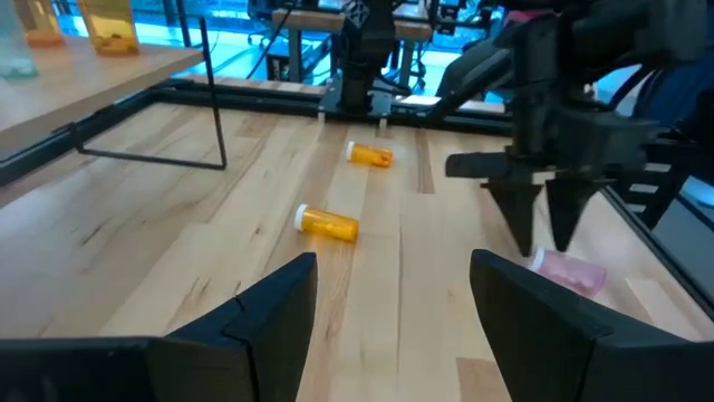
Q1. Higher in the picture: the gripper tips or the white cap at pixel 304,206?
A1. the white cap at pixel 304,206

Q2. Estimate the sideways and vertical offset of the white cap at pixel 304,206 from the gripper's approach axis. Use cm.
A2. left 6.9 centimeters, then down 7.3 centimeters

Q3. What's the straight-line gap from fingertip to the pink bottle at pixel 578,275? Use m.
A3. 0.300 meters

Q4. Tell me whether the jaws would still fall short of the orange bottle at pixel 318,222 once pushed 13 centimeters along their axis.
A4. yes

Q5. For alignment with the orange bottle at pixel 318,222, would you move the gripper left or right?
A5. left

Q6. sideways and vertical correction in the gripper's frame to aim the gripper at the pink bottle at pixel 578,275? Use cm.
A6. right 19.2 centimeters, then down 12.1 centimeters

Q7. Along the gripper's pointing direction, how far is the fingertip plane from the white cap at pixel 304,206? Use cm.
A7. 25.1 centimeters

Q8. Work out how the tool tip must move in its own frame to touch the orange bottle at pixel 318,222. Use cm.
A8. left 5.4 centimeters, then down 8.7 centimeters, then forward 24.2 centimeters

